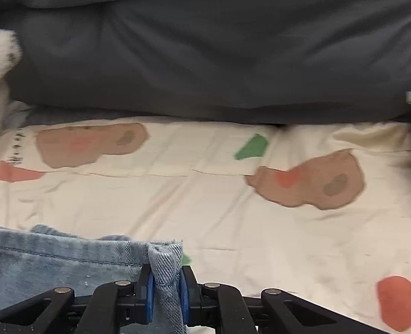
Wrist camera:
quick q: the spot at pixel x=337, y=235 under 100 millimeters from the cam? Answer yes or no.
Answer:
no
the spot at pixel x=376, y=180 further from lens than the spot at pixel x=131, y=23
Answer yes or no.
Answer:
no
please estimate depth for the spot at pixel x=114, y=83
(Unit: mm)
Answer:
roughly 419 millimeters
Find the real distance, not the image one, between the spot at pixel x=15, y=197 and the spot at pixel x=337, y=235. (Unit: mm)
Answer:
roughly 453 millimeters
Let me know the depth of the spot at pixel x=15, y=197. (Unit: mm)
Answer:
roughly 358 millimeters
